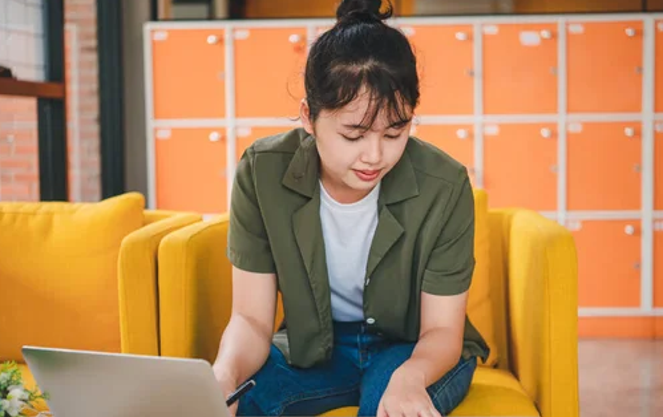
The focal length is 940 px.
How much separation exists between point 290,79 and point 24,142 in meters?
1.28

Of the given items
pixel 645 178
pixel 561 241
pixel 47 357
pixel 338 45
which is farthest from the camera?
pixel 645 178

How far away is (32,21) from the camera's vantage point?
3.99 m

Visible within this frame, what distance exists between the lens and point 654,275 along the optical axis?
15.6ft

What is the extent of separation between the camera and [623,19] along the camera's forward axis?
473 cm

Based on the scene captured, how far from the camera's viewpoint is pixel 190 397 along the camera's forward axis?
1.03 m

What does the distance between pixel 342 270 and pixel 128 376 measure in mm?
696

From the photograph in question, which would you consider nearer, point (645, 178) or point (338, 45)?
point (338, 45)

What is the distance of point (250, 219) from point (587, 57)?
346cm

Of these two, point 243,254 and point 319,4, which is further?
point 319,4

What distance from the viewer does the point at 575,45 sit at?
474cm

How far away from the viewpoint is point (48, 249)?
2.39m

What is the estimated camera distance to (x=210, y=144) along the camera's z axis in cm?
483

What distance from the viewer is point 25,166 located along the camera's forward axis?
396 centimetres

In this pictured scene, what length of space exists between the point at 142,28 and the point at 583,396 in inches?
117

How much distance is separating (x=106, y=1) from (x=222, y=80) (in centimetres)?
72

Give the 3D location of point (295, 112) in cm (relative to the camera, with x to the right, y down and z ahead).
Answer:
(-19, -50, 486)

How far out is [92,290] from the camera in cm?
236

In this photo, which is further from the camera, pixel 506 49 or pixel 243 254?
pixel 506 49

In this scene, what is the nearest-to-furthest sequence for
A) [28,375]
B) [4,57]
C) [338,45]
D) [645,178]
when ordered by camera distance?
1. [338,45]
2. [28,375]
3. [4,57]
4. [645,178]

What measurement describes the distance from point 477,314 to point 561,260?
0.39m

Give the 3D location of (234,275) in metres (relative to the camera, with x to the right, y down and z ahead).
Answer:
(-0.17, 0.12, 1.66)

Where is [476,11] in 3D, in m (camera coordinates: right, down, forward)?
(0.76, -1.04, 4.95)
